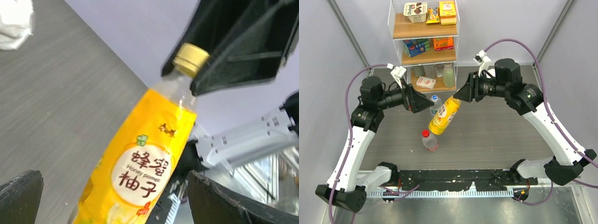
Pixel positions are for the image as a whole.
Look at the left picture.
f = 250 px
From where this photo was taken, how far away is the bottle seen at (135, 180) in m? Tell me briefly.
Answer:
Close to 0.210 meters.
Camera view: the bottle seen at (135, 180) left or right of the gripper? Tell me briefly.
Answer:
Easy: right.
